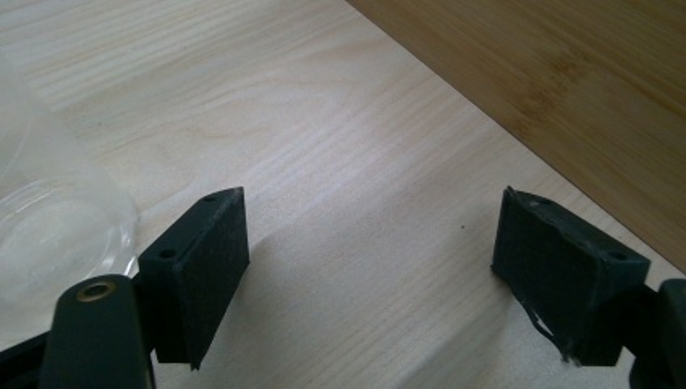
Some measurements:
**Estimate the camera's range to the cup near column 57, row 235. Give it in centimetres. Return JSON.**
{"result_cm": 10.7}

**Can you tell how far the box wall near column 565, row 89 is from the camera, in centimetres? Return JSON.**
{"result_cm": 10.1}

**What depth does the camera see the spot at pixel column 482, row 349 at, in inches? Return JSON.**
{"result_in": 3.7}

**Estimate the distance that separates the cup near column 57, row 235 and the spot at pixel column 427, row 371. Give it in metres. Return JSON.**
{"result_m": 0.116}

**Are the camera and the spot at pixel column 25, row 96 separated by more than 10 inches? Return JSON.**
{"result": false}

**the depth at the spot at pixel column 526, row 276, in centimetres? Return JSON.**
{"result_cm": 8.0}

